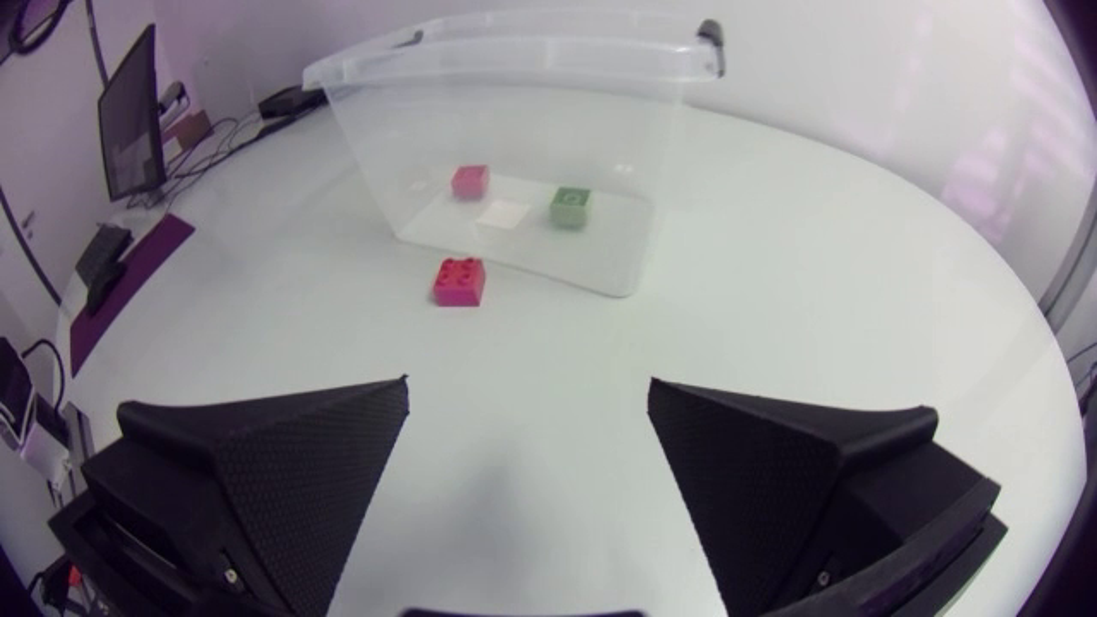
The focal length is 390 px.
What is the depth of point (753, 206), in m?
0.350
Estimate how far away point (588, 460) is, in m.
0.199
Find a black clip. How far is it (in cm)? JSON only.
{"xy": [710, 31], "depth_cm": 16.7}
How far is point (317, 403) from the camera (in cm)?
7.1
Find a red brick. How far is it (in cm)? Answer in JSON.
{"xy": [458, 281], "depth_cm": 27.9}
